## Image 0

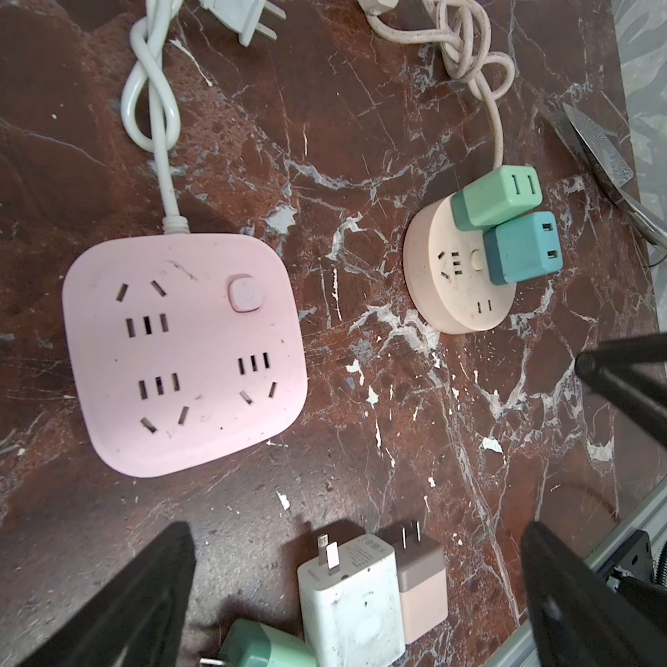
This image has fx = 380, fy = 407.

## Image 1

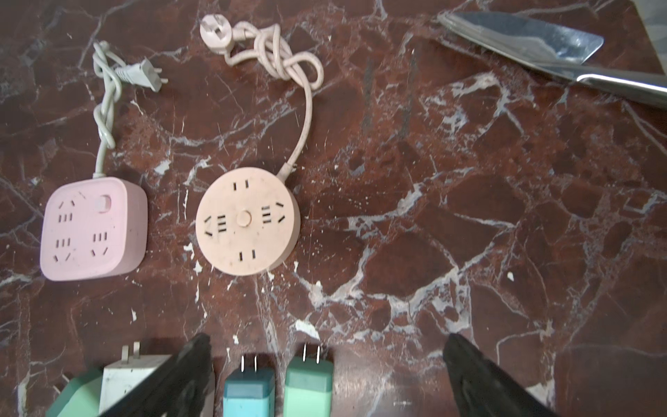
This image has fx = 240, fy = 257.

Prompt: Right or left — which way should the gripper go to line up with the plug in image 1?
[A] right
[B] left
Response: [B]

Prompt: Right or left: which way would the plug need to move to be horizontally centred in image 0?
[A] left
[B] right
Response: [A]

